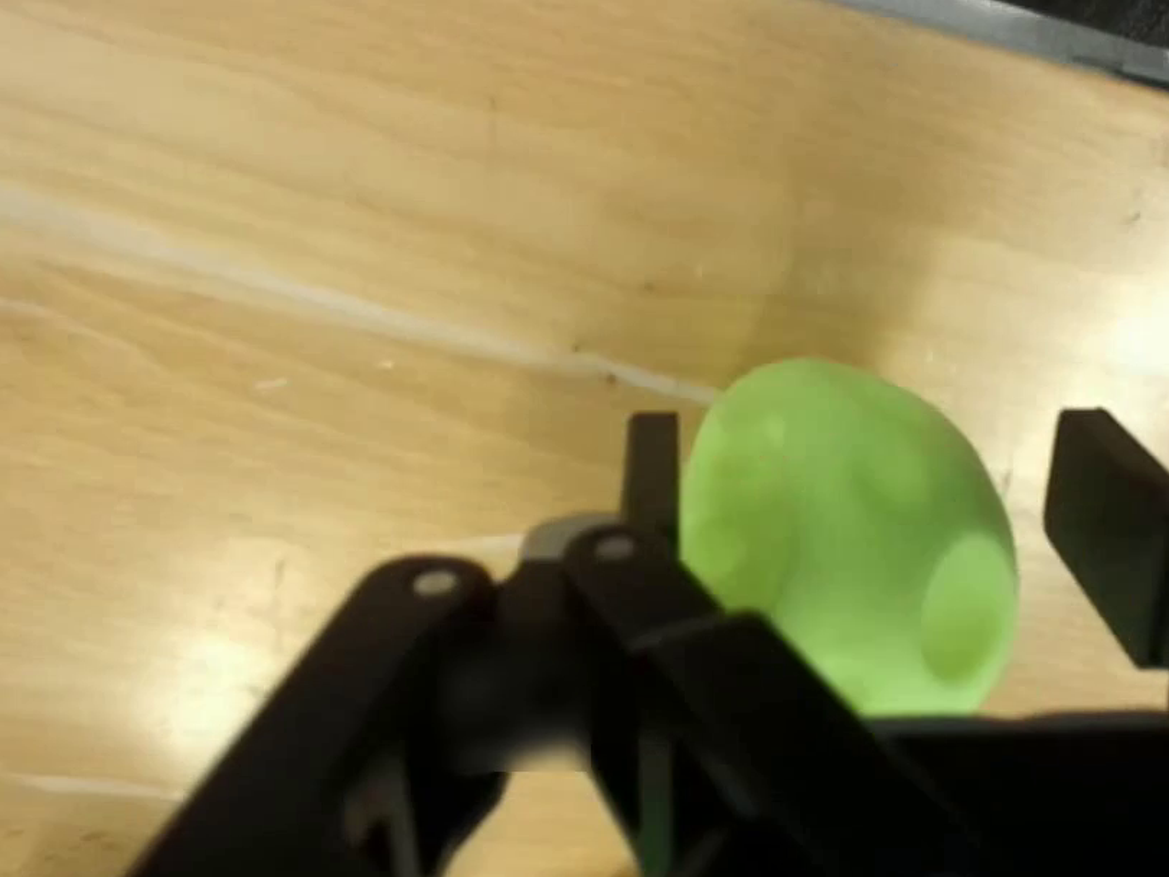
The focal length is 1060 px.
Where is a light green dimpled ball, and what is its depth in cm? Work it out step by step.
Position in the image: (845, 518)
Endpoints: (709, 411), (1008, 649)
Apparent span = √((1008 - 709)² + (649 - 411)²) = 382 px
Actual span ≈ 5.8 cm
Distance = focal length × actual span / apparent span = 1060 × 5.8 / 382 = 16.1 cm
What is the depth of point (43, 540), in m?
0.21
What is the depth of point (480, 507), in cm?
20.7
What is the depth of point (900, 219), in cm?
18.7
